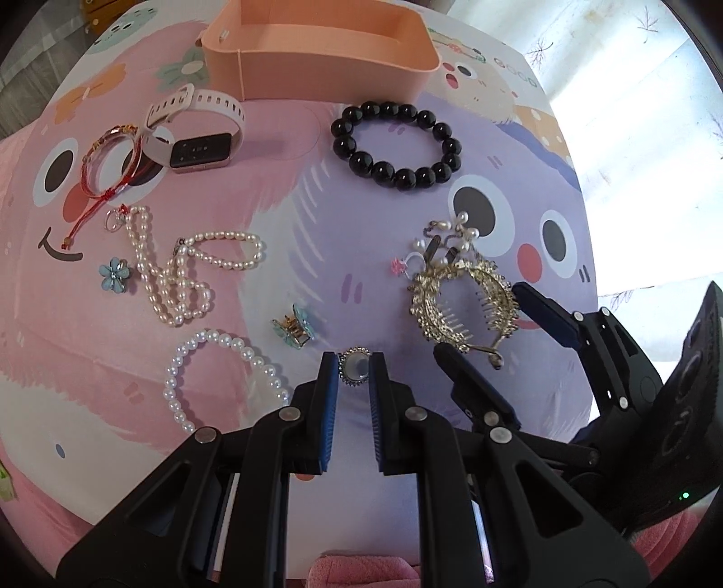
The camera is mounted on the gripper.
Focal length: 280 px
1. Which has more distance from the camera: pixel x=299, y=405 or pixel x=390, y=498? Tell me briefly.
Of the pair pixel x=390, y=498 and pixel x=299, y=405, the one farther out is pixel x=390, y=498.
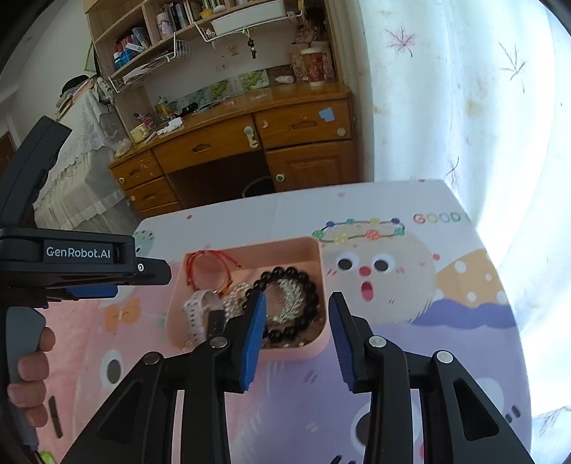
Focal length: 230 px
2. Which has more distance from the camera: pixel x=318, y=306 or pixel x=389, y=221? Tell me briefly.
Of the pair pixel x=389, y=221 and pixel x=318, y=306, the one farther out is pixel x=389, y=221.
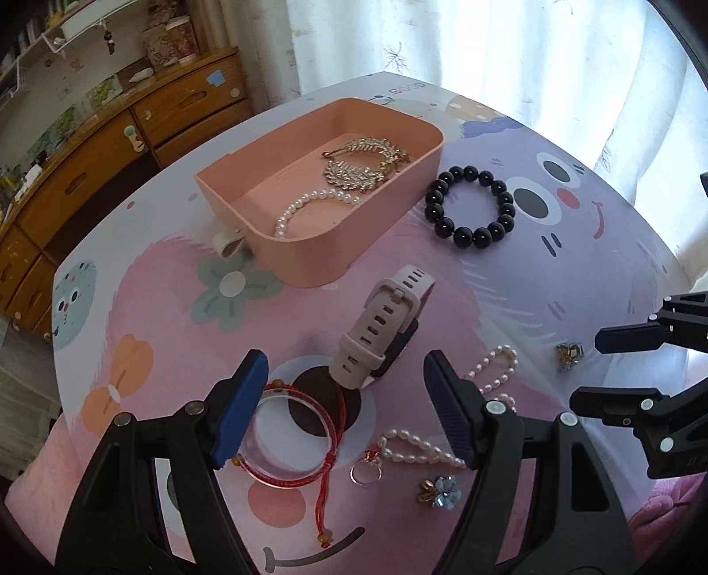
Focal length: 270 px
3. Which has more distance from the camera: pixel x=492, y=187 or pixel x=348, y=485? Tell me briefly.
Of the pair pixel x=348, y=485 and pixel x=492, y=187, the one farther out is pixel x=492, y=187.
